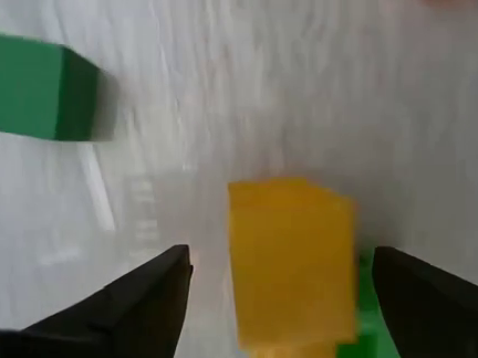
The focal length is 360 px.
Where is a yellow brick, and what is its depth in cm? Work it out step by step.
Position in the image: (294, 275)
Edges: (233, 289), (358, 283)
Apparent span = √((358 - 233)² + (289 - 283)²) = 125 px
True span ≈ 3.3 cm
Depth = focal length × true span / apparent span = 360 × 3.3 / 125 = 9.5 cm
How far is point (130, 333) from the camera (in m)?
0.066
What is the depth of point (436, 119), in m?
0.153
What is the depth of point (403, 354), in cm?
8.9
